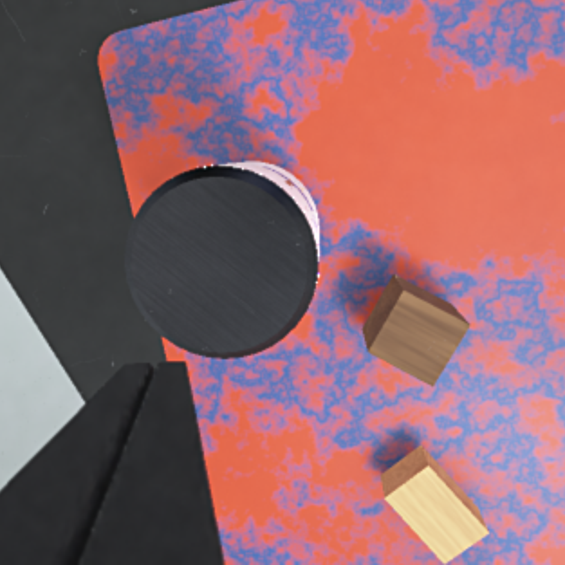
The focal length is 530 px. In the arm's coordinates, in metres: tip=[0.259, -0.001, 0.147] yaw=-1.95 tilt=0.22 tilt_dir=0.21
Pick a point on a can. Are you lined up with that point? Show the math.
Can: at (224, 259)
Going straight down, the gripper lands at: (243, 271)
Offset right in the picture ≈ -0.007 m
Offset up in the picture ≈ 0.005 m
Picture right, in the arm's axes = (cos(yaw), sin(yaw)) = (cos(-1.95), sin(-1.95)) = (-0.370, -0.929)
Picture up, in the arm's axes = (-sin(yaw), cos(yaw)) = (0.929, -0.370)
Move = offset right × picture right + offset up × picture up = -0.007 × (-0.370, -0.929) + 0.005 × (0.929, -0.370) = (0.007, 0.005) m
Goal = tip + move = (0.259, -0.001) + (0.007, 0.005) = (0.266, 0.004) m
Distance to move = √(0.007² + 0.005²) = 0.009 m
Lined up (within 0.02 m)? 0.009 < 0.02, so yes
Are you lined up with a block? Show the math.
Block: at (414, 331)
Going straight down, the gripper lands at: (243, 271)
Offset right in the picture ≈ 0.072 m
Offset up in the picture ≈ -0.049 m
Picture right, in the arm's axes = (cos(yaw), sin(yaw)) = (cos(-1.95), sin(-1.95)) = (-0.370, -0.929)
Picture up, in the arm's axes = (-sin(yaw), cos(yaw)) = (0.929, -0.370)
Move = offset right × picture right + offset up × picture up = 0.072 × (-0.370, -0.929) + (-0.049) × (0.929, -0.370) = (-0.072, -0.049) m
Goal = tip + move = (0.259, -0.001) + (-0.072, -0.049) = (0.187, -0.050) m
Distance to move = √((-0.072)² + (-0.049)²) = 0.087 m
Lined up (within 0.02 m)? 0.087 ≥ 0.02, so no
